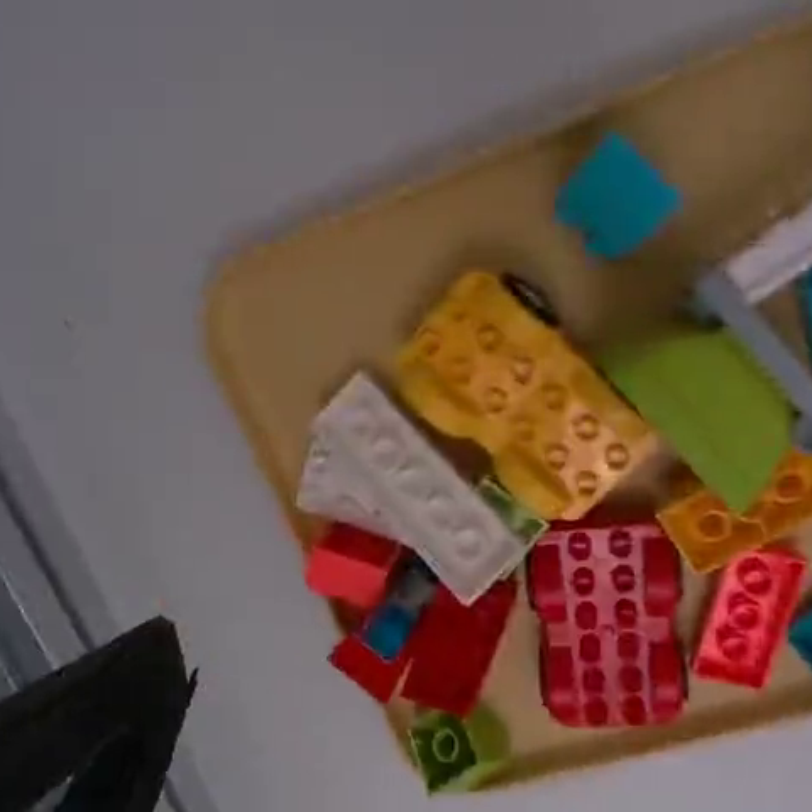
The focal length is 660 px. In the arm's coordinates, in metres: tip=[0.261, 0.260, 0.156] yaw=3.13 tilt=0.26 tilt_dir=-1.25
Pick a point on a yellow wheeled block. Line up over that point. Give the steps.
Yellow wheeled block: pixel (525, 398)
Spot straight below the gripper: (542, 414)
Gap right in the image ≈ -0.006 m
Gap up in the image ≈ 0.006 m
Image right, in the arm's axes = (cos(yaw), sin(yaw)) = (cos(3.13), sin(3.13)) = (-1.000, 0.012)
Image up, in the arm's axes = (-sin(yaw), cos(yaw)) = (-0.012, -1.000)
Move = gap right × image right + gap up × image up = -0.006 × (-1.000, 0.012) + 0.006 × (-0.012, -1.000) = (0.006, -0.006) m
Goal = tip + move = (0.261, 0.260) + (0.006, -0.006) = (0.267, 0.254) m
Length of the move = √(0.006² + (-0.006)²) = 0.008 m
Lined up before the move (within 0.02 m)? 0.008 < 0.02, so yes
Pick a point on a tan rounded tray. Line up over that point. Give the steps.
Tan rounded tray: pixel (313, 312)
Spot straight below the gripper: (542, 414)
Gap right in the image ≈ -0.094 m
Gap up in the image ≈ 0.037 m
Image right, in the arm's axes = (cos(yaw), sin(yaw)) = (cos(3.13), sin(3.13)) = (-1.000, 0.012)
Image up, in the arm's axes = (-sin(yaw), cos(yaw)) = (-0.012, -1.000)
Move = gap right × image right + gap up × image up = -0.094 × (-1.000, 0.012) + 0.037 × (-0.012, -1.000) = (0.094, -0.038) m
Goal = tip + move = (0.261, 0.260) + (0.094, -0.038) = (0.355, 0.222) m
Length of the move = √(0.094² + (-0.038)²) = 0.101 m
Lined up before the move (within 0.02 m)? 0.101 ≥ 0.02, so no
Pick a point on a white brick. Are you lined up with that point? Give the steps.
White brick: pixel (420, 488)
Spot straight below the gripper: (542, 414)
Gap right in the image ≈ -0.048 m
Gap up in the image ≈ -0.031 m
Image right, in the arm's axes = (cos(yaw), sin(yaw)) = (cos(3.13), sin(3.13)) = (-1.000, 0.012)
Image up, in the arm's axes = (-sin(yaw), cos(yaw)) = (-0.012, -1.000)
Move = gap right × image right + gap up × image up = -0.048 × (-1.000, 0.012) + (-0.031) × (-0.012, -1.000) = (0.048, 0.030) m
Goal = tip + move = (0.261, 0.260) + (0.048, 0.030) = (0.309, 0.290) m
Length of the move = √(0.048² + 0.030²) = 0.057 m
Lined up (within 0.02 m)? 0.057 ≥ 0.02, so no
